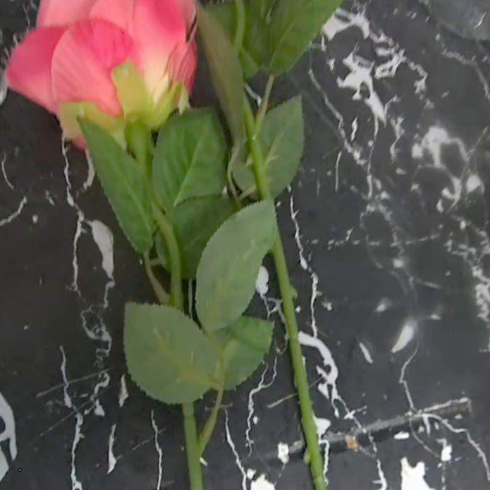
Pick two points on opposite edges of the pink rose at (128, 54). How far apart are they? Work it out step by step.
Real size ≈ 7.7 cm
Opposite edges: (12, 54), (195, 54)
Size in pixels = 195 − 12 = 183 px
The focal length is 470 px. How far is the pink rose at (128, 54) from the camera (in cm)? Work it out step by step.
Distance = focal length × real size ÷ size in pixels = 470 × 7.7 ÷ 183 = 19.8 cm
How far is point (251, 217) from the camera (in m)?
0.208
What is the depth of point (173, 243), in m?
0.213
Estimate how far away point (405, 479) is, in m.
0.218
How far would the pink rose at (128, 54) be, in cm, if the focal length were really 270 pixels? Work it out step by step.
Distance = focal length × real size ÷ size in pixels = 270 × 7.7 ÷ 183 = 11.4 cm
